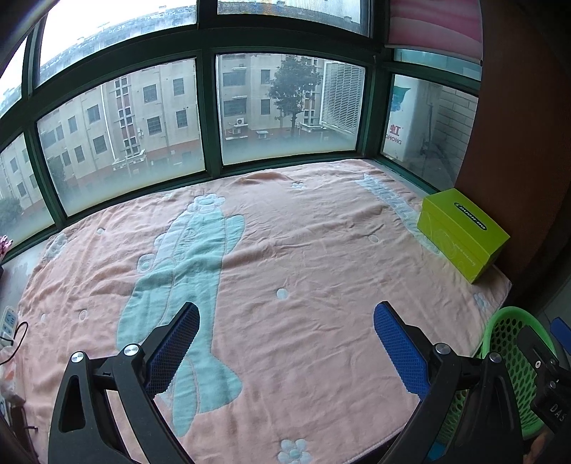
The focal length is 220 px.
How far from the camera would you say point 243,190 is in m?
0.58

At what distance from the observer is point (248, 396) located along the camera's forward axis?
0.22 m

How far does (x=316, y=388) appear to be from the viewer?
225 millimetres

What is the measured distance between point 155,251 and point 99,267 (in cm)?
15.3

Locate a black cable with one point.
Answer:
[23,339]

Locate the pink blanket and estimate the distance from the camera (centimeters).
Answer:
[303,250], 41.2 centimeters

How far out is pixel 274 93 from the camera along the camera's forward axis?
583 mm

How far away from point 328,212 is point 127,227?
50.8 centimetres

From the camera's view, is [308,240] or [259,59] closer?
[308,240]

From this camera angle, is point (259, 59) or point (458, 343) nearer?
point (458, 343)

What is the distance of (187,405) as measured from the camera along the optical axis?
0.20 m

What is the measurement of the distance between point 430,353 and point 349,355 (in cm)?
22.3

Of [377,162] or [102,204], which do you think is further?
[377,162]

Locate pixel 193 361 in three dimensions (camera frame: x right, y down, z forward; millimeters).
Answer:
(-122, 159, 246)

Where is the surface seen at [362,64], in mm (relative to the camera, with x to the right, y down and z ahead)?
(284, -655, 567)

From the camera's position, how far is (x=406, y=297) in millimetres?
324

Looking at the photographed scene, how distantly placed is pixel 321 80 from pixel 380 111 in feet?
0.93

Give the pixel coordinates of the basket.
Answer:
(513, 343)

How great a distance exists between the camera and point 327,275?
367 millimetres

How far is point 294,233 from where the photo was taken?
1.462 ft
